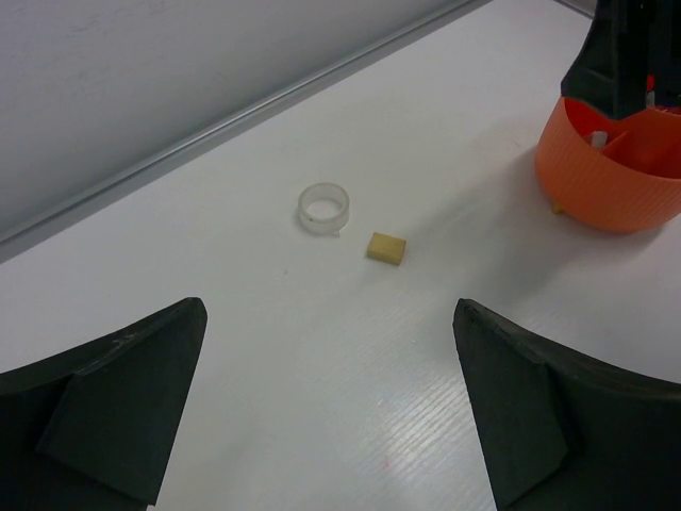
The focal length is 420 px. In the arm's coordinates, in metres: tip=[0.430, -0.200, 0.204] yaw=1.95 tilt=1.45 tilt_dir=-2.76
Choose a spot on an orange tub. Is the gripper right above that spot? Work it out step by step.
Orange tub: pixel (623, 186)
Where the gripper would land: (346, 423)
Offset right in the picture ≈ 0.231 m
Offset up in the picture ≈ 0.163 m
Picture right, in the arm's axes = (cos(yaw), sin(yaw)) = (cos(1.95), sin(1.95)) = (-0.370, 0.929)
Picture up, in the arm's axes = (-sin(yaw), cos(yaw)) = (-0.929, -0.370)
Move = offset right · picture right + offset up · picture up = 0.231 · (-0.370, 0.929) + 0.163 · (-0.929, -0.370) = (-0.237, 0.154) m
New position = tip + move = (0.430, -0.200) + (-0.237, 0.154) = (0.193, -0.046) m
Distance to move = √((-0.237)² + 0.154²) = 0.283 m
Lined up (within 0.02 m)? 0.283 ≥ 0.02, so no
